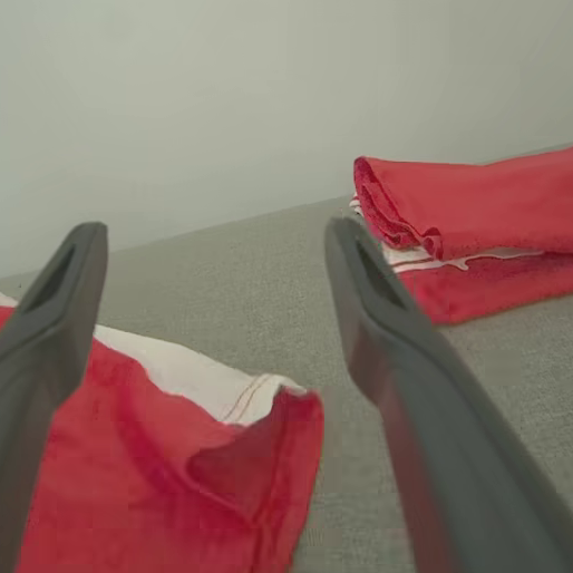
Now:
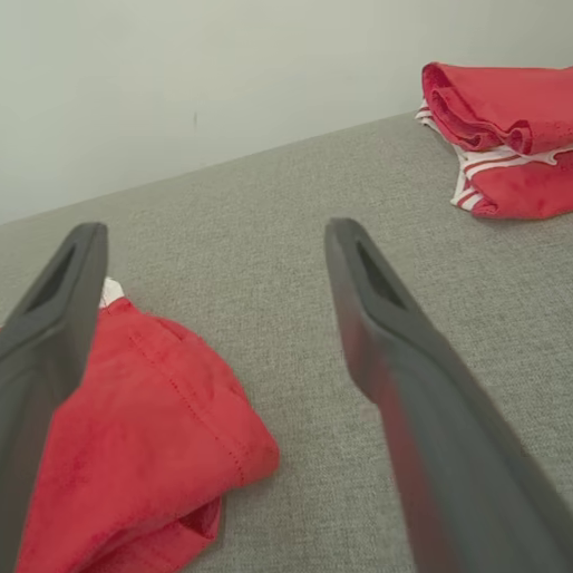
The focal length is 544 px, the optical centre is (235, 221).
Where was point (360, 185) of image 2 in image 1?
[291, 276]
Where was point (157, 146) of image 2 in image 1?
[105, 215]
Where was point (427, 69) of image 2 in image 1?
[357, 163]
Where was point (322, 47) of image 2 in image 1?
[267, 126]
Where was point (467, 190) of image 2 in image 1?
hidden
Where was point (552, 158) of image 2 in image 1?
[463, 264]
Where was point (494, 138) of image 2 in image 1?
[413, 239]
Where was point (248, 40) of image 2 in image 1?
[195, 117]
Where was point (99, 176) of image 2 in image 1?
[45, 243]
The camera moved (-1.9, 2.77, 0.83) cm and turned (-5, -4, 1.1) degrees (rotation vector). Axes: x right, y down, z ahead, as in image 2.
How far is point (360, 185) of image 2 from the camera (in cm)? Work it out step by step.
Same point in image 1: (291, 276)
Lens distortion: small
Without the rotation = (291, 276) rotated by (5, 4, -1.1) degrees = (330, 227)
Parallax in y = 227 - 185 = 42 px
Pixels from centre = 227 - 221 = 6 px
Depth = (focal length * move down - pixels from centre * move ahead) / parallax = (544 * 2.77 - 6 * 0.83) / 42 = (1506.88 - 4.98) / 42 = 1501.9 / 42 = 35.8 cm
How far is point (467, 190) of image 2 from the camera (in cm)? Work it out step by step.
Same point in image 1: hidden, so can't triangulate
Estimated depth ~ 30.3 cm
